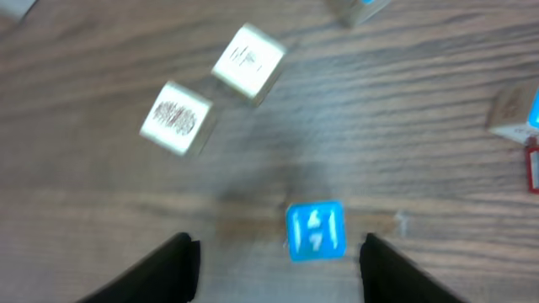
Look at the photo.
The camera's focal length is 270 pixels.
<question>Cutting the photo along a vertical line between the blue-faced cube seen at 315,219 and the pale wooden cube seen at 178,124, which half, left or right, would the blue-faced cube seen at 315,219 end up in?
A: right
B: left</question>
<answer>A</answer>
<question>After releasing the blue-faced cube seen at 315,219, which way in the camera image should the wrist move to get to the pale wooden cube seen at 178,124, left or right?
A: right
B: left</question>
<answer>B</answer>
